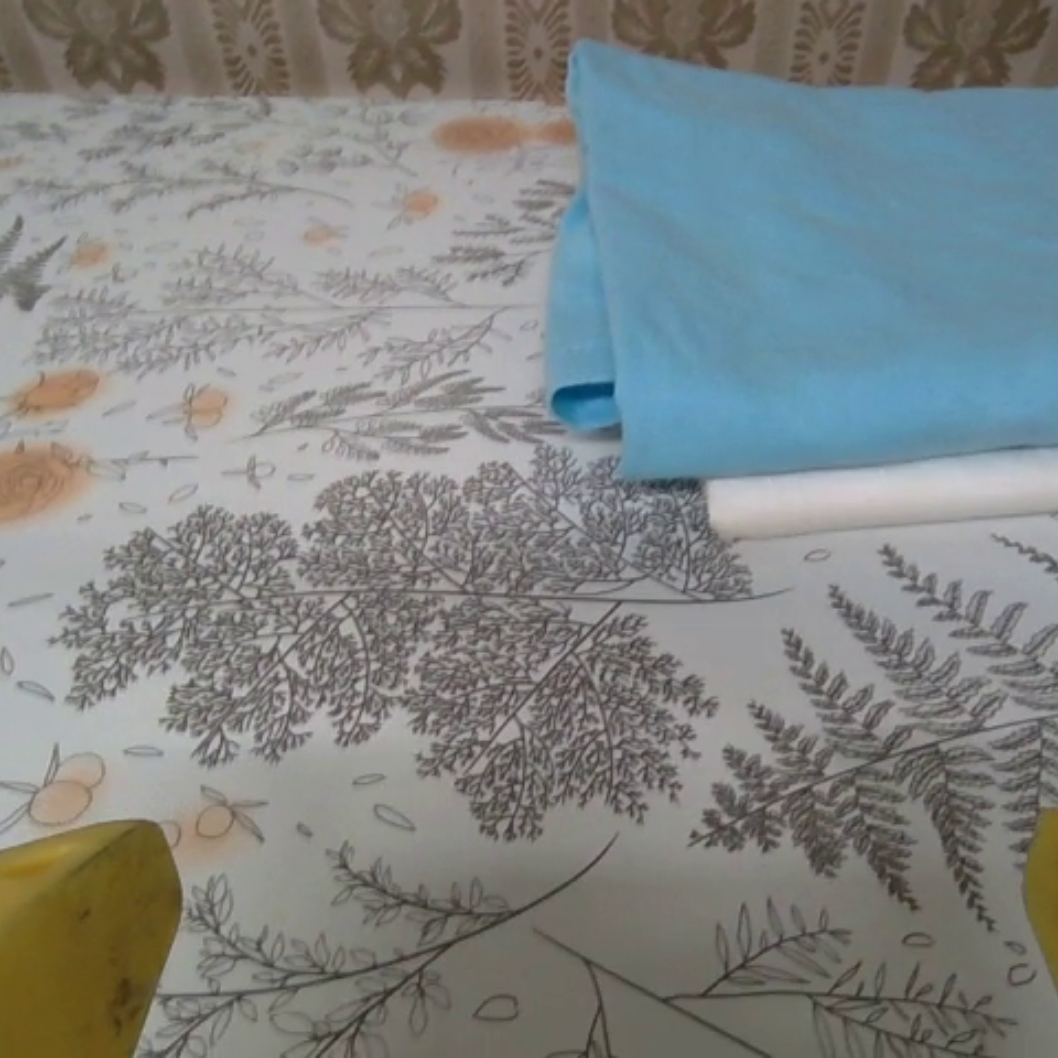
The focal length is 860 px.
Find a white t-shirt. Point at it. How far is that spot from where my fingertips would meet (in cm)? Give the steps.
Where the fingertips would meet: pixel (603, 856), depth ≈ 9.3 cm
White t-shirt: pixel (1008, 486), depth ≈ 20.4 cm
Forward = object depth − fingertip depth = 20.4 − 9.3 = 11.1 cm
Right of the fingertips ≈ 9.8 cm
Down from the fingertips ≈ -4.6 cm
Distance = √(forward² + right² + down²) = √(11.1² + 9.8² + (-4.6)²) = 15.5 cm
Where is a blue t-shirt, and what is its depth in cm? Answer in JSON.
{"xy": [918, 243], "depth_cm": 23.4}
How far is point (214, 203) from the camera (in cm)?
32.7
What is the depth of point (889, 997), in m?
0.139
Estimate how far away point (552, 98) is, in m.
0.435
